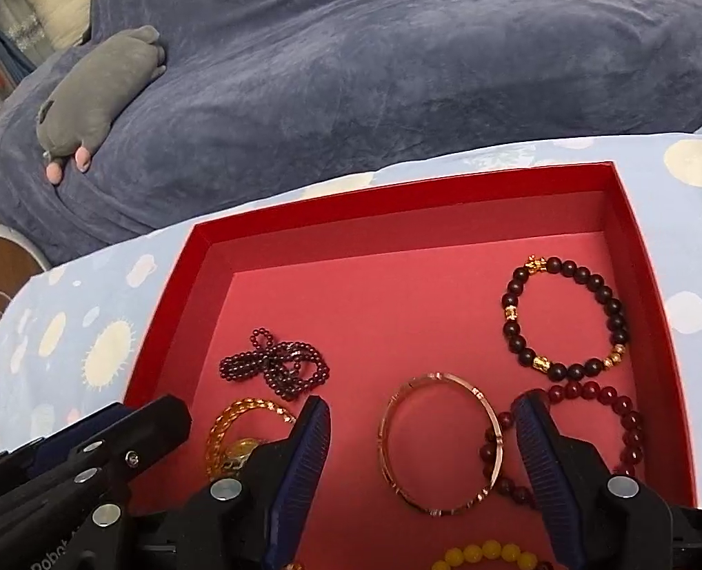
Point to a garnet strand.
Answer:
(276, 364)

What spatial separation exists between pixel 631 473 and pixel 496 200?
142 millimetres

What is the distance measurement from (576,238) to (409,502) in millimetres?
156

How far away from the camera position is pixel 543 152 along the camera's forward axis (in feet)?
0.841

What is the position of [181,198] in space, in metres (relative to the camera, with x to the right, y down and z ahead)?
(-0.354, -0.177, 0.824)

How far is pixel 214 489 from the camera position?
0.077 m

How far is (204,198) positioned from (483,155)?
673 millimetres

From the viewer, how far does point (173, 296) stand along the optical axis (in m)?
0.235

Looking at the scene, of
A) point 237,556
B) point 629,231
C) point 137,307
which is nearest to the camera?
point 237,556

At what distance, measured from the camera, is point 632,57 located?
1.613 feet

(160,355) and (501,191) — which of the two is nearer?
(501,191)

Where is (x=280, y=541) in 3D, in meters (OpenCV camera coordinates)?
(-0.016, 0.049, 0.071)

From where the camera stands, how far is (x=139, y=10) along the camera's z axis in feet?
3.416

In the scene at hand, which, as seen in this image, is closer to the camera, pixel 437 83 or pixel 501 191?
pixel 501 191

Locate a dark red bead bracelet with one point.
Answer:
[621, 430]

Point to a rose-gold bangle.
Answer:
(440, 444)

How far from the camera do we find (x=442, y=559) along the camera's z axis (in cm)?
14.1

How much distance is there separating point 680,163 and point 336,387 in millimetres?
251

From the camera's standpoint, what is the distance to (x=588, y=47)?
50.9 centimetres

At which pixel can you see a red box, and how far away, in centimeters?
(637, 278), 14.3 centimeters

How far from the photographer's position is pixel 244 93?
2.302 feet
